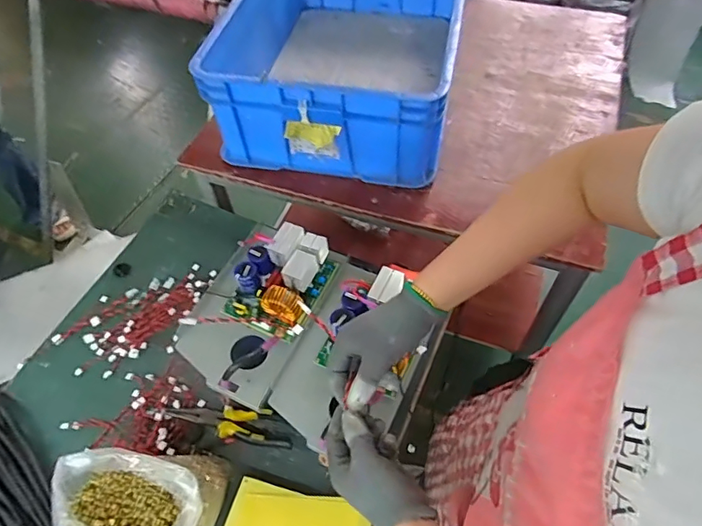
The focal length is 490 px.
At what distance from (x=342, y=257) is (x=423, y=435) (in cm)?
88.4

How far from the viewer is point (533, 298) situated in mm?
1168

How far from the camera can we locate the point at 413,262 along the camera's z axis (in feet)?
4.606

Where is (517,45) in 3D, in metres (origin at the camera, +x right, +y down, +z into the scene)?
(0.397, -0.519, 1.169)

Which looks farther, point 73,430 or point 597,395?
point 73,430

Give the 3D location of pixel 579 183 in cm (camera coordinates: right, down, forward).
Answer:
(19.9, -6.9, 42.6)

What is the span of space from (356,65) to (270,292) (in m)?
0.658

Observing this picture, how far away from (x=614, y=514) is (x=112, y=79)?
274.9cm

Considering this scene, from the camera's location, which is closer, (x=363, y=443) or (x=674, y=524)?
(x=674, y=524)

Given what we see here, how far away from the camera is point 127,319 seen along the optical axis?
0.841m

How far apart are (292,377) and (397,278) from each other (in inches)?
7.90

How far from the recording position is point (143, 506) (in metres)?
0.594

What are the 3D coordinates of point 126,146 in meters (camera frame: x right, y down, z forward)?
(-1.093, -0.566, 2.409)

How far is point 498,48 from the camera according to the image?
45.67 inches

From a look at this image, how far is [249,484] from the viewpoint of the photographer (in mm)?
660

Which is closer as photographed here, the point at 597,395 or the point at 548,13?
the point at 597,395

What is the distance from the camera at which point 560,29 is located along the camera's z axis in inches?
47.00

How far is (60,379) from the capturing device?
2.575 ft

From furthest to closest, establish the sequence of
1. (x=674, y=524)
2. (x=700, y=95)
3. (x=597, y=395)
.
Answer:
(x=700, y=95) > (x=597, y=395) > (x=674, y=524)

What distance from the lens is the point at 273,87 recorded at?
0.784 metres

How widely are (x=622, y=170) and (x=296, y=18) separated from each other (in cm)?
103.9

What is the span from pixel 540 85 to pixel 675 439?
3.269 ft

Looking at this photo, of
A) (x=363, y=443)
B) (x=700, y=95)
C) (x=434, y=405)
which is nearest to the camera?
(x=363, y=443)
